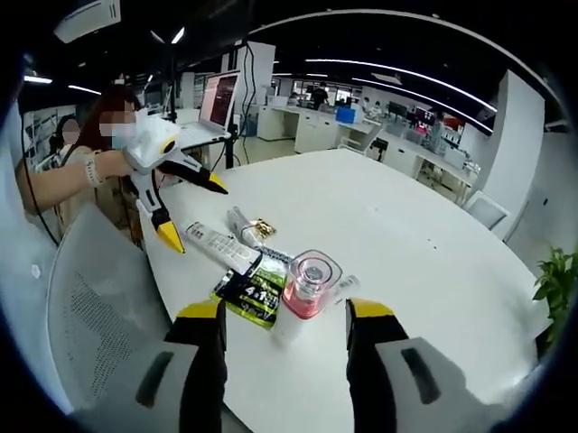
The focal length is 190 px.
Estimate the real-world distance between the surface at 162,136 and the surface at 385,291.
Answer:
441 millimeters
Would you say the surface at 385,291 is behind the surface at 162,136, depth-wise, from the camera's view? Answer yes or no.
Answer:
yes
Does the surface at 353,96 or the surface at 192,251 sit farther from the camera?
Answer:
the surface at 353,96
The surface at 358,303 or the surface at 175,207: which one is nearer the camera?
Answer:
the surface at 358,303
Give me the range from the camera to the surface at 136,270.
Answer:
265 millimeters
